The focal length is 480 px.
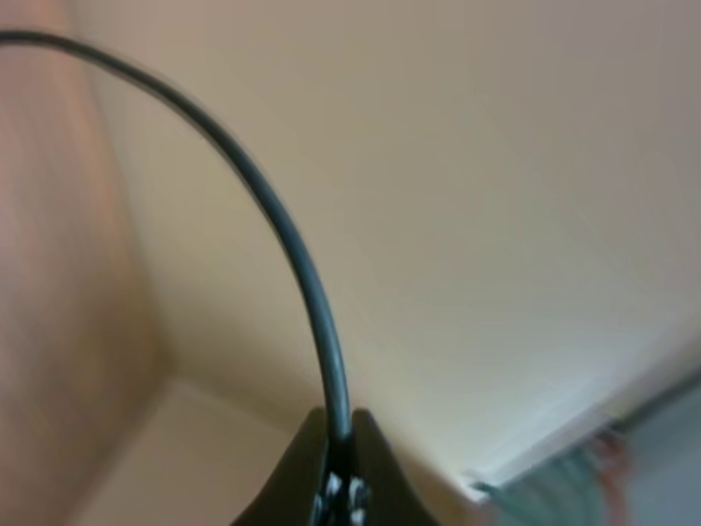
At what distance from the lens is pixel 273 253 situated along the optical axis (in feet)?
2.160

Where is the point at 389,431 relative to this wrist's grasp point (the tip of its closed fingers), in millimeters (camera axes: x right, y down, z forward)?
(80, 310, 870)

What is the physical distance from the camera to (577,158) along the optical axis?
0.422m

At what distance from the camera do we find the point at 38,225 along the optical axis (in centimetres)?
60.3

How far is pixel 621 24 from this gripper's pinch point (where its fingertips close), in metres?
0.372

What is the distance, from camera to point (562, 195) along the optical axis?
1.487 ft

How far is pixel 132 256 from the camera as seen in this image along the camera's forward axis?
790 millimetres

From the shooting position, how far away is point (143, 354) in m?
1.033

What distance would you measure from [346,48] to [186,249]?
1.404 ft

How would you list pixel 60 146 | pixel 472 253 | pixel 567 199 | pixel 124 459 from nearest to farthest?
pixel 567 199, pixel 472 253, pixel 60 146, pixel 124 459

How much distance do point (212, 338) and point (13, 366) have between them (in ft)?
1.087

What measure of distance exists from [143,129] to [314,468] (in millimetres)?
584

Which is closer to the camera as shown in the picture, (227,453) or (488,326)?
(488,326)

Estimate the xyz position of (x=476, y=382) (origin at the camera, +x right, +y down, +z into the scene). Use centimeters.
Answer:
(19.5, 18.4, 73.4)

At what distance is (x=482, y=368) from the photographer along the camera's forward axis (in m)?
0.702

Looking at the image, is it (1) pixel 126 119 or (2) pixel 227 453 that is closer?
(1) pixel 126 119

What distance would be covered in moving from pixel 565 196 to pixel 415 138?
0.154 metres

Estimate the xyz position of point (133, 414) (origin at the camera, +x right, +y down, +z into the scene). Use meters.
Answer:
(-0.491, 0.342, 1.060)

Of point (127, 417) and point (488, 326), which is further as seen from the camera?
point (127, 417)

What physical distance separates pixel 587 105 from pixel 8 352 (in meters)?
0.745

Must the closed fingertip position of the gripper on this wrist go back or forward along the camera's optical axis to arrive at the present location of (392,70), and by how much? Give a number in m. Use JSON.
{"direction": "forward", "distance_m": 0.319}

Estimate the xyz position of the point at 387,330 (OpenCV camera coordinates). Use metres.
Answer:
(0.055, 0.101, 0.708)

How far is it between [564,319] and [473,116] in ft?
0.960

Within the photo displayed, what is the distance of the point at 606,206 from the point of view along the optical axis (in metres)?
0.449

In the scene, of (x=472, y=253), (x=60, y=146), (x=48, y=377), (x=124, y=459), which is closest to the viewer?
(x=472, y=253)

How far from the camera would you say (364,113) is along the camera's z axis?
45.3cm

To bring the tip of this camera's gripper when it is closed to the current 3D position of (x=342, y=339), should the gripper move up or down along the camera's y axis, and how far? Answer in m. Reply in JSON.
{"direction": "down", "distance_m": 0.090}
